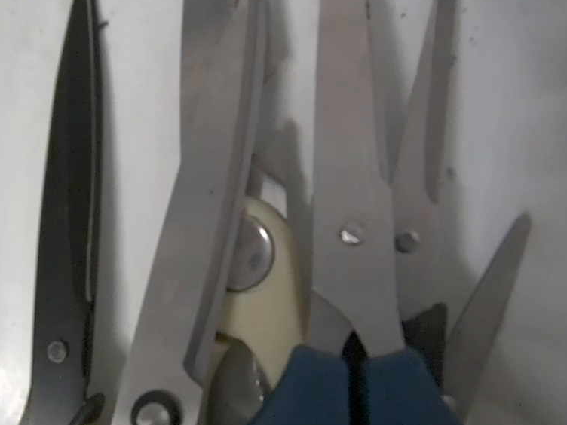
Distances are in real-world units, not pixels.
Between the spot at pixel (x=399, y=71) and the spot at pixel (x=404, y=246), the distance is 3.9 cm.
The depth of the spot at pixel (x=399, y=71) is 13.0 cm.
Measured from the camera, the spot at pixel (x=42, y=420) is 9.7 cm away.
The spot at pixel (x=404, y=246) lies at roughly 11.6 cm from the camera.
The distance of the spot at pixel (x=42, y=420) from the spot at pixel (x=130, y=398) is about 2.7 cm.
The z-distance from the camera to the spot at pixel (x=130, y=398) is 8.8 cm.
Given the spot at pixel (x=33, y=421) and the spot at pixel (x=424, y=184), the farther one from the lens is the spot at pixel (x=424, y=184).
